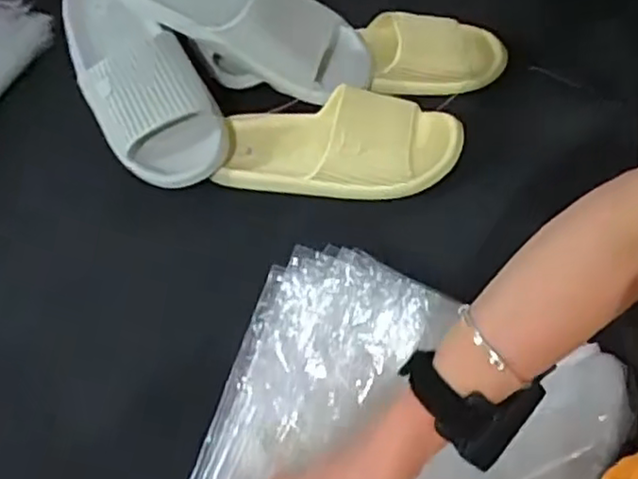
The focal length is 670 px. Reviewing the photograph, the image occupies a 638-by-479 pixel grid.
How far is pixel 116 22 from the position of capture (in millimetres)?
753

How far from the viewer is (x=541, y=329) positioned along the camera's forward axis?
0.365 m

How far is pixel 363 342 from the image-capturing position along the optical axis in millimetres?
527

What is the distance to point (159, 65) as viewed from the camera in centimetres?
70.1

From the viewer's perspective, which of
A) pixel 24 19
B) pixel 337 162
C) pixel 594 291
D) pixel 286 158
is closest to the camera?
pixel 594 291

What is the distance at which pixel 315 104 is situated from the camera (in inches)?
28.95

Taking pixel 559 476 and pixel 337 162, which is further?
pixel 337 162

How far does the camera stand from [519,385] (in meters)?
0.378

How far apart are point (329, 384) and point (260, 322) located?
0.247 ft

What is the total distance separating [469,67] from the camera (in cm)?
73.4

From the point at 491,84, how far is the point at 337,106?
7.06 inches

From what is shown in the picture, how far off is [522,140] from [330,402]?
0.370 meters

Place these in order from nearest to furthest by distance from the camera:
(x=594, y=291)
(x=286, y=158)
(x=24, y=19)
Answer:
(x=594, y=291) < (x=286, y=158) < (x=24, y=19)

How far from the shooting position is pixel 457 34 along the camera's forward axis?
2.519 ft

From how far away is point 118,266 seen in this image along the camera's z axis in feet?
2.413

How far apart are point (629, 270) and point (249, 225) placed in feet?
1.422

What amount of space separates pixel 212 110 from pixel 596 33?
42.0 centimetres

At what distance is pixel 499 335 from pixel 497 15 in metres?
0.498

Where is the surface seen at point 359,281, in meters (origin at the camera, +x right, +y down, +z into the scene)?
(0.032, 0.033, 0.530)

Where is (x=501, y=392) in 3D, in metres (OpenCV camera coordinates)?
(0.107, 0.089, 0.382)

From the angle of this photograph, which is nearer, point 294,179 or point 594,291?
point 594,291

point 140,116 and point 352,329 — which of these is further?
point 140,116

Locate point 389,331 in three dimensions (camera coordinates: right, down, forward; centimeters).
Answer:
(5.6, 7.2, 52.7)
